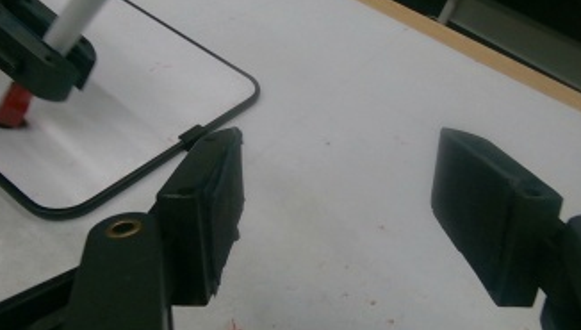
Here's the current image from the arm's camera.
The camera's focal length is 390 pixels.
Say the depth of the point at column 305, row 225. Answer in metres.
Approx. 0.212 metres.
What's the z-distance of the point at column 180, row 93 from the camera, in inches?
Approx. 10.2 inches.
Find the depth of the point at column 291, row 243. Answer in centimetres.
Approx. 20.3 centimetres.
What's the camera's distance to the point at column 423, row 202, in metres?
Approx. 0.242 metres.
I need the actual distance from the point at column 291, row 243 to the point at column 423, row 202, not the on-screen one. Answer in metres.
Approx. 0.093 metres.
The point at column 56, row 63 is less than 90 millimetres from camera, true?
No.
